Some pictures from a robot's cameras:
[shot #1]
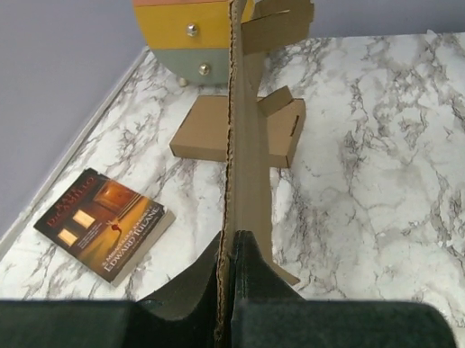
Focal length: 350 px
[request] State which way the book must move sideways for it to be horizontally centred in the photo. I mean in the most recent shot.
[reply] Right
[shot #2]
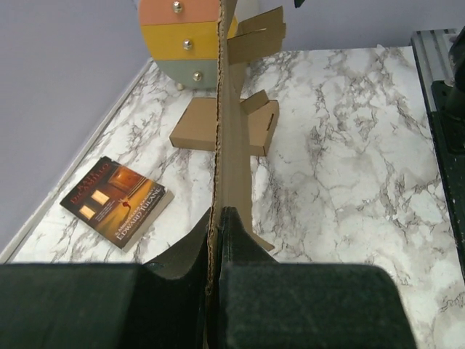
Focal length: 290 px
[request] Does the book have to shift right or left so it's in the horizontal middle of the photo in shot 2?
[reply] Right
